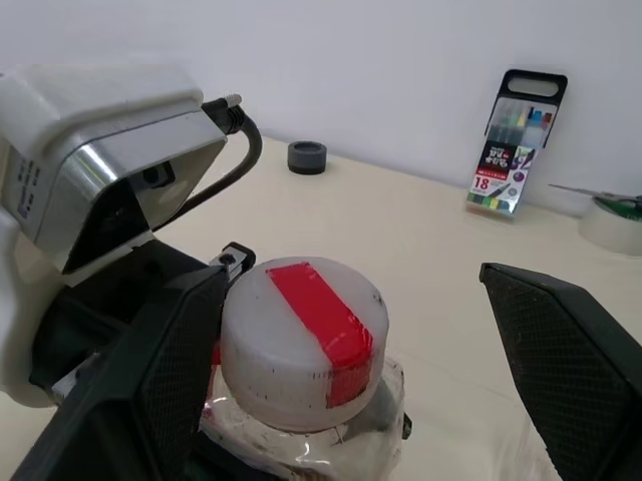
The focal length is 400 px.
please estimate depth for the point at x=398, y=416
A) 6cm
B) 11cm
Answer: B
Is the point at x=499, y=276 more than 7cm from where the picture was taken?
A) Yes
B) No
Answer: A
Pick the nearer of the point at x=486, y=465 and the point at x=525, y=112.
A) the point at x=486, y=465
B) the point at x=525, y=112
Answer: A
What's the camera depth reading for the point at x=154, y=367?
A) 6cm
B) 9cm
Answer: A
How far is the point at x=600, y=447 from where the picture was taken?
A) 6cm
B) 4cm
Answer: A
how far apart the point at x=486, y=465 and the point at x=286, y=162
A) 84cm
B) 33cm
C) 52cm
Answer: C
